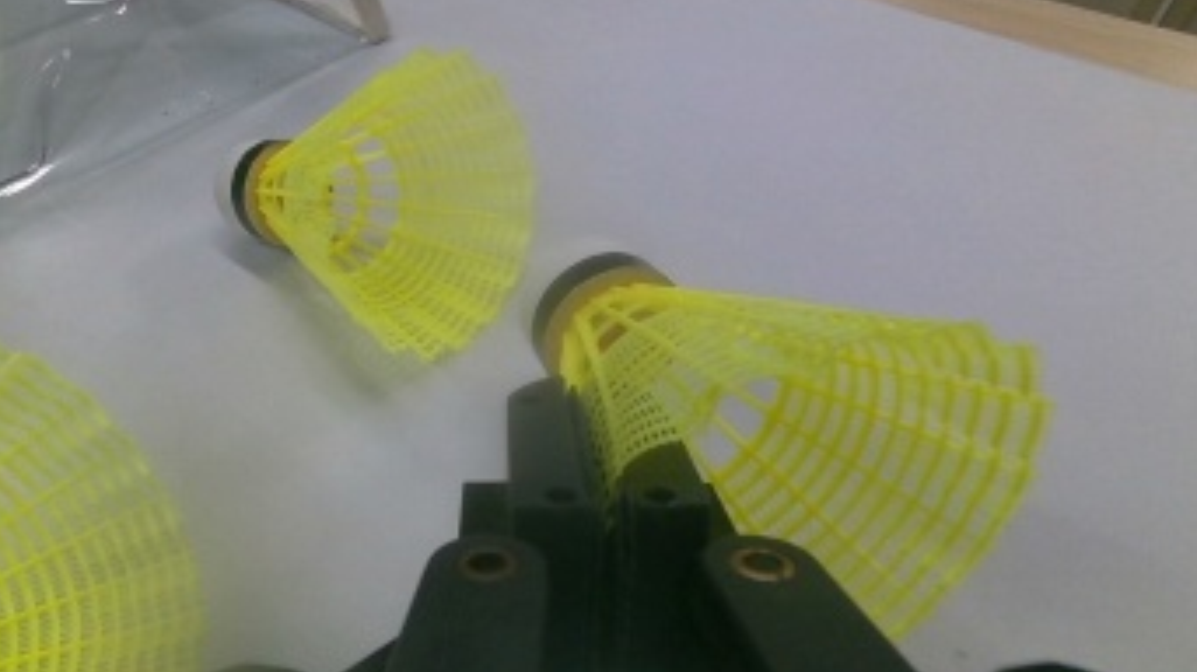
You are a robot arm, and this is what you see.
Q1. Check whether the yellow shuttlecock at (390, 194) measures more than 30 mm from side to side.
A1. yes

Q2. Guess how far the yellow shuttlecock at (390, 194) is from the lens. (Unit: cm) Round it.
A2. around 19 cm

